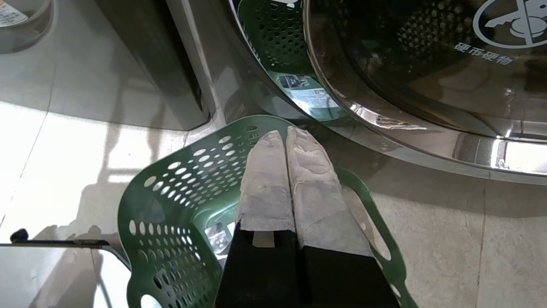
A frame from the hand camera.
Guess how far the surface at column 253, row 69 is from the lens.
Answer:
Around 12.8 inches
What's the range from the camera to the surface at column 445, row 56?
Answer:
Around 10.4 inches
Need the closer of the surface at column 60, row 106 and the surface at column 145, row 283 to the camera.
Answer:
The surface at column 145, row 283
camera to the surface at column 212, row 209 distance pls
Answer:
Around 26.3 inches
